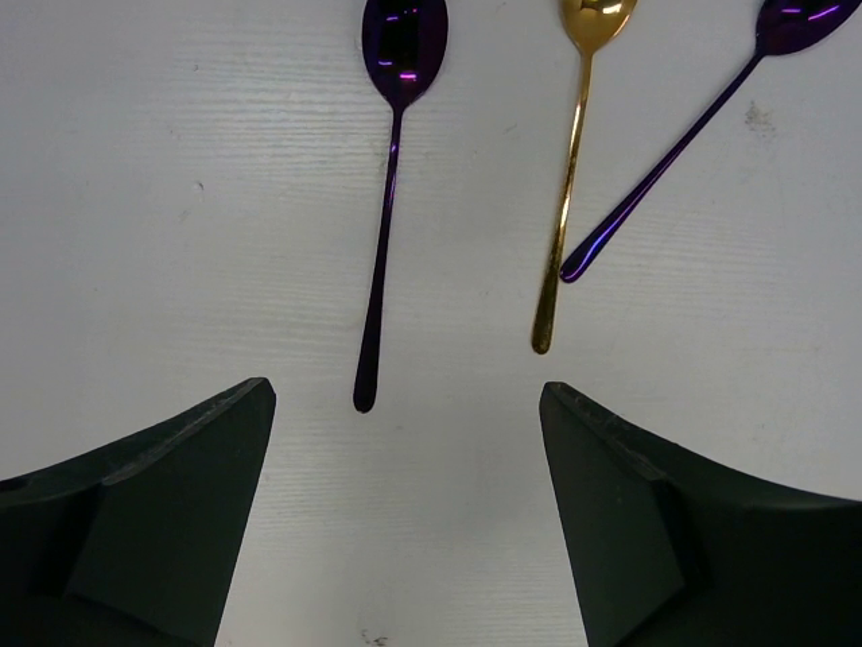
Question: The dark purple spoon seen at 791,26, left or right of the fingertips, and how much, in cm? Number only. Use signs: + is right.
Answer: 18.3

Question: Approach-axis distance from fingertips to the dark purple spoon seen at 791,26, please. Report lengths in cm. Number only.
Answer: 19.6

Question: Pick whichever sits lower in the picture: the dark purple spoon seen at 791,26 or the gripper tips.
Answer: the gripper tips

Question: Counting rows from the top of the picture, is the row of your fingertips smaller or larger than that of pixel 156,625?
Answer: smaller

